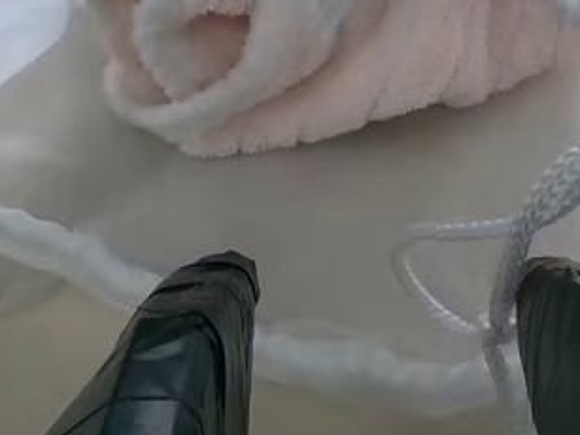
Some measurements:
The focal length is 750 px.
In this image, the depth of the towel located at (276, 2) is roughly 142 mm.
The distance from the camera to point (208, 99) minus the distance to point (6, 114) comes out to -36 mm.
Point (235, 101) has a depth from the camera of 160 mm.
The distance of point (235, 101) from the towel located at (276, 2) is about 26 mm.
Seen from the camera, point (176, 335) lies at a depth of 72 mm.
